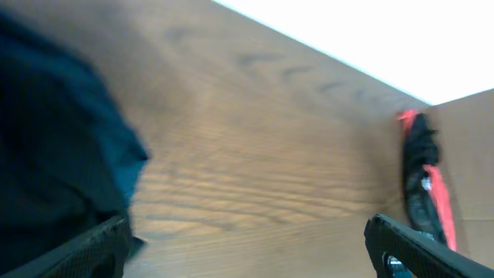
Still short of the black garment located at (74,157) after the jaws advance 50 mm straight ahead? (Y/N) Y.
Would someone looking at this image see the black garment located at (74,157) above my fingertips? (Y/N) Y.
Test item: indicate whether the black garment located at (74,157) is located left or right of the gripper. Left for the black garment located at (74,157).
